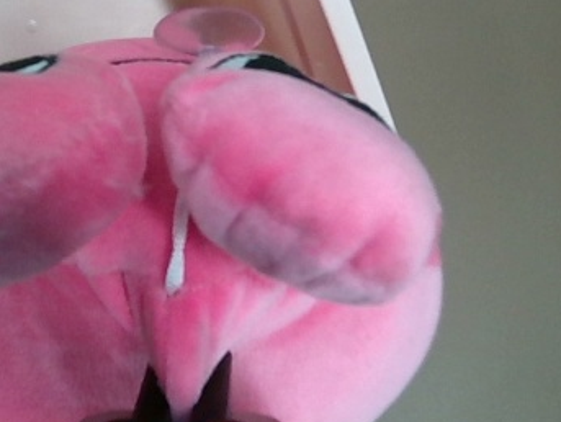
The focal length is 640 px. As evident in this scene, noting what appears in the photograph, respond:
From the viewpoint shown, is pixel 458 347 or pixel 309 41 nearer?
pixel 309 41

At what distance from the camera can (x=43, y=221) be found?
0.422 ft

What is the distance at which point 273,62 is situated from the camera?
157 millimetres

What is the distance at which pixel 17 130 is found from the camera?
127 millimetres

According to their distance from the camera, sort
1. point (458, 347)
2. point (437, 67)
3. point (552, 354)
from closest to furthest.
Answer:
point (437, 67)
point (458, 347)
point (552, 354)

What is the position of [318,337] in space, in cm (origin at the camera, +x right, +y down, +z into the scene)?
(0.9, 3.0, 15.4)

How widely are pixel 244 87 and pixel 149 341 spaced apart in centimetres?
6.1

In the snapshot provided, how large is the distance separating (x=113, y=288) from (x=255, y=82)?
5.9cm

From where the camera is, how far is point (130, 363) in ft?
0.492

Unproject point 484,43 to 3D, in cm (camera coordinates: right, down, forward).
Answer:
(14.3, -11.8, 44.6)

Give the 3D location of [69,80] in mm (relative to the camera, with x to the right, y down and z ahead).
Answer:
(-48, -29, 139)

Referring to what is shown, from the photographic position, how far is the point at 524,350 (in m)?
0.598

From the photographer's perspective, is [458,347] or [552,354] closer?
[458,347]

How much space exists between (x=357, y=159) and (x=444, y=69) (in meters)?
0.331

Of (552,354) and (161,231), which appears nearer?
(161,231)

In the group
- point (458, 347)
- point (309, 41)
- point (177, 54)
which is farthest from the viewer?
point (458, 347)

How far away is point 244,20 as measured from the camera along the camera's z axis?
0.200m

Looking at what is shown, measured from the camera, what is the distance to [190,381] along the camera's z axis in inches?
5.40

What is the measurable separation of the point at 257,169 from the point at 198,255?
0.027 m

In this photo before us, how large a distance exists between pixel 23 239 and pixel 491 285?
480mm

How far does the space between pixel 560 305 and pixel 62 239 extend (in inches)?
21.65

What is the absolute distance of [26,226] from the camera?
0.417 feet

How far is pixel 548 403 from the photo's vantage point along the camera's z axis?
644 mm
